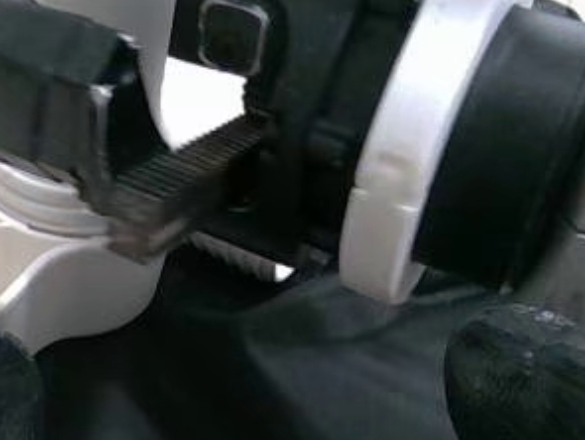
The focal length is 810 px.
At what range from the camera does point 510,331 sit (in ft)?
0.30

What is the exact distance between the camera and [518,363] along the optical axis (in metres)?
0.09

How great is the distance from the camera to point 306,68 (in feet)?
0.42

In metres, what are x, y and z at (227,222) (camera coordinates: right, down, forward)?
(-0.012, 0.000, 0.145)

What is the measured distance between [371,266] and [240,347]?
3.12 inches

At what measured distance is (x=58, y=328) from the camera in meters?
0.17

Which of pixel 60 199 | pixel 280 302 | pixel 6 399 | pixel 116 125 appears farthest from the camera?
pixel 280 302

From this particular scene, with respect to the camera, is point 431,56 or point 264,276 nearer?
point 431,56

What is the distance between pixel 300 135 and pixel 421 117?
0.02 metres

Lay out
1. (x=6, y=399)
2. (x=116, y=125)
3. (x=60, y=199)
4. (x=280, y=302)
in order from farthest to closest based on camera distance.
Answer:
(x=280, y=302) > (x=60, y=199) > (x=116, y=125) > (x=6, y=399)

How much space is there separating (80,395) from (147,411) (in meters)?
0.02

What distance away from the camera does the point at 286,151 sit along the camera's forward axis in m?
0.13

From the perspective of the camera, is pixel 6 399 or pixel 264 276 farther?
pixel 264 276

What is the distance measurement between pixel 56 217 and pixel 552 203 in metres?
0.09

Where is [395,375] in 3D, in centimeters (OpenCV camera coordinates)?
(2.5, 3.9, 20.3)

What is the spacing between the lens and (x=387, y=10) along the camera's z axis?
126mm

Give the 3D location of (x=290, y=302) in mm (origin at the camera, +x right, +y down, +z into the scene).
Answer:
(-1, 22, 215)

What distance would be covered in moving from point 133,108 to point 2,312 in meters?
0.05

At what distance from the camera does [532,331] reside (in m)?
0.09

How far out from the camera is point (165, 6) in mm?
156

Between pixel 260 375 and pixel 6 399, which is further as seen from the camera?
pixel 260 375

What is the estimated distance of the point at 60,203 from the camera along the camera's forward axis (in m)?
0.16
